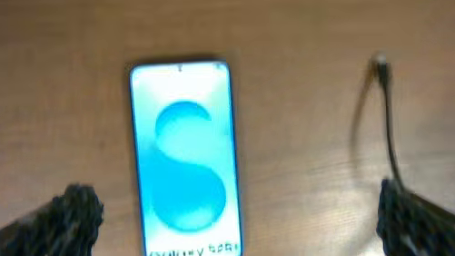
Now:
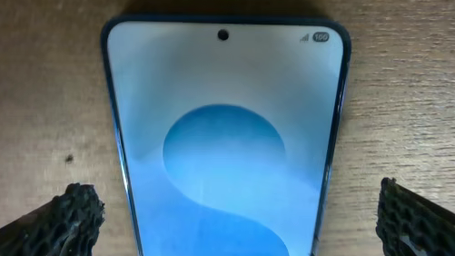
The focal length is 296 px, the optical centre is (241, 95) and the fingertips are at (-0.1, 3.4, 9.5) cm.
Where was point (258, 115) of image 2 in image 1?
[198, 104]
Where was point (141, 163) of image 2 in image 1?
[144, 138]
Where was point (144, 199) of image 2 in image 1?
[145, 161]
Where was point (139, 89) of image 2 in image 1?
[144, 97]
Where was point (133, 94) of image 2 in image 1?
[141, 100]
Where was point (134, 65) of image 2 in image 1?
[142, 87]
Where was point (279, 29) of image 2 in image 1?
[202, 64]
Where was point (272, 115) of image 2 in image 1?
[204, 103]
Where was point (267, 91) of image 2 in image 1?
[201, 91]
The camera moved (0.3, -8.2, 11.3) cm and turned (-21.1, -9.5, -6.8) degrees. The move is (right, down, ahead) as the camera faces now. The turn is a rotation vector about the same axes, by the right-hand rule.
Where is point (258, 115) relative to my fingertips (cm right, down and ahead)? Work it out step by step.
In image 1: (198, 104)
Lens distortion: small
Corrected for the turn = (198, 104) rotated by (21.1, 9.5, 6.8) degrees = (253, -11)
Shift in y = -11 - 115 = -126 px
Pixels from centre = -11 - 95 = -106 px
Depth = (focal length × move down - pixels from centre × move ahead) / shift = (296 × (-8.2) - (-106) × 11.3) / (-126) = (-2427.2 - (-1197.8)) / (-126) = -1229.4 / (-126) = 9.8 cm
Right of the camera = (x - centre x) × depth / focal length = (258 - 241) × 9.8 / 296 = 0.6 cm
Down from the camera = (y - centre y) × depth / focal length = (115 - 95) × 9.8 / 296 = 0.7 cm
Offset = (right, down, depth) - fingertips = (0.6, 0.7, 9.8) - (-0.1, 3.4, 9.5) = (0.7, -2.7, 0.3) cm
Between the fingers? no
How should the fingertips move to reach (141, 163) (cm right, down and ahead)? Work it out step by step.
In image 1: (144, 138)
Lens distortion: small
Corrected for the turn = (144, 138) rotated by (21.1, 9.5, 6.8) degrees = (197, 19)
Shift in y = 19 - 163 = -144 px
Pixels from centre = 19 - 95 = -76 px
Depth = (focal length × move down - pixels from centre × move ahead) / shift = (296 × (-8.2) - (-76) × 11.3) / (-144) = (-2427.2 - (-858.8)) / (-144) = -1568.4 / (-144) = 10.9 cm
Right of the camera = (x - centre x) × depth / focal length = (141 - 241) × 10.9 / 296 = -3.7 cm
Down from the camera = (y - centre y) × depth / focal length = (163 - 95) × 10.9 / 296 = 2.5 cm
Offset = (right, down, depth) - fingertips = (-3.7, 2.5, 10.9) - (-0.1, 3.4, 9.5) = (-3.6, -0.9, 1.4) cm
Between the fingers? no
